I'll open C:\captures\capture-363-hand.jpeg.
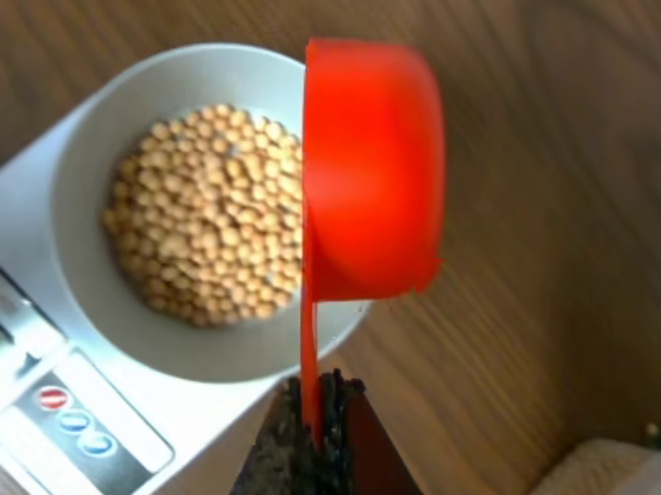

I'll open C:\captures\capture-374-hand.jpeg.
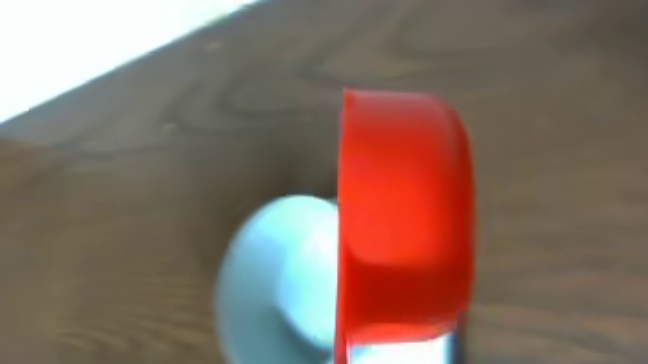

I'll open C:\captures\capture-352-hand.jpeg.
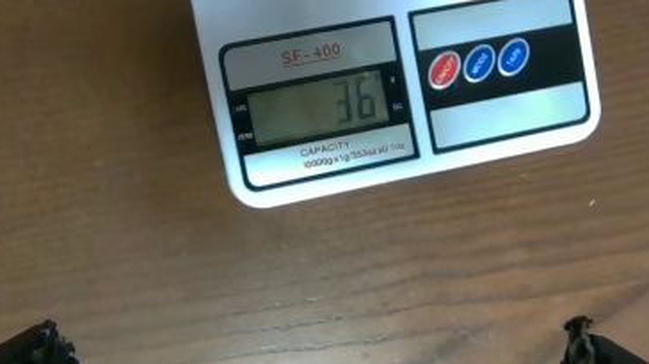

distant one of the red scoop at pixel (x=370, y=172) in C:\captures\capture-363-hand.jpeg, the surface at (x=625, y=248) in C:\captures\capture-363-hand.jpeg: the surface at (x=625, y=248) in C:\captures\capture-363-hand.jpeg
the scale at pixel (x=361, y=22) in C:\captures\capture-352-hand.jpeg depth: 21.7 cm
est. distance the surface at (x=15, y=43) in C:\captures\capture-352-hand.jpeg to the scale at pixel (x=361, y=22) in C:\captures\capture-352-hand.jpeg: 13.5 cm
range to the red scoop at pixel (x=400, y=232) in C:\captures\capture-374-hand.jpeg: 9.4 cm
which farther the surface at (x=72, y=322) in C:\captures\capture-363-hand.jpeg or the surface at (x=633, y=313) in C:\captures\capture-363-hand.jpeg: the surface at (x=633, y=313) in C:\captures\capture-363-hand.jpeg
